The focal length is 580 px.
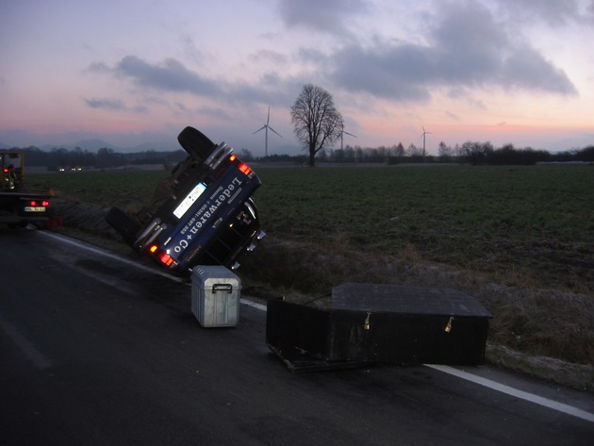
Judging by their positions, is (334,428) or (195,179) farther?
(195,179)

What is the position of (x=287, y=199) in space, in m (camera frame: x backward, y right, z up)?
(-26.56, -0.46, 1.08)

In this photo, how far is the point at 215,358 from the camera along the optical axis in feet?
21.4

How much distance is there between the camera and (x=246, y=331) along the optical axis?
7.64 metres

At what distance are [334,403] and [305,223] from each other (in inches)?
481

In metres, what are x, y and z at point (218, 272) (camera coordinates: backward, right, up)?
(-8.09, -1.10, -0.69)

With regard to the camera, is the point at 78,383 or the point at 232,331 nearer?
the point at 78,383

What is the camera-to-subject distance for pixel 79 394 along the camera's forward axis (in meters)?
5.37

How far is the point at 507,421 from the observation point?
4.95 m

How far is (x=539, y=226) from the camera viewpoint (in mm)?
16531

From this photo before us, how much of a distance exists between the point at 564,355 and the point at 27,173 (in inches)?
2926

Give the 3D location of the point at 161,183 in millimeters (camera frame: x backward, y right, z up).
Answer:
(-11312, -2649, 775)

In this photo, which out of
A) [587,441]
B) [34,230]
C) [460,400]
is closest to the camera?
[587,441]

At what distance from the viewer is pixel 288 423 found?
483 centimetres

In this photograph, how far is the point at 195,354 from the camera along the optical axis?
6668mm

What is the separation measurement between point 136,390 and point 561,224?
47.9ft

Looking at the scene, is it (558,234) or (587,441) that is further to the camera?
(558,234)

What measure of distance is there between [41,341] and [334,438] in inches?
165

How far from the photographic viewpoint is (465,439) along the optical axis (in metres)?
4.60

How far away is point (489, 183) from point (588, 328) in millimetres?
33582

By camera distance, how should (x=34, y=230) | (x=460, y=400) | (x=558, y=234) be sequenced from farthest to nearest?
(x=34, y=230)
(x=558, y=234)
(x=460, y=400)

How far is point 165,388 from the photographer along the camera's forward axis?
5566 millimetres

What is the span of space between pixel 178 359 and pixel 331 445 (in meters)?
2.56
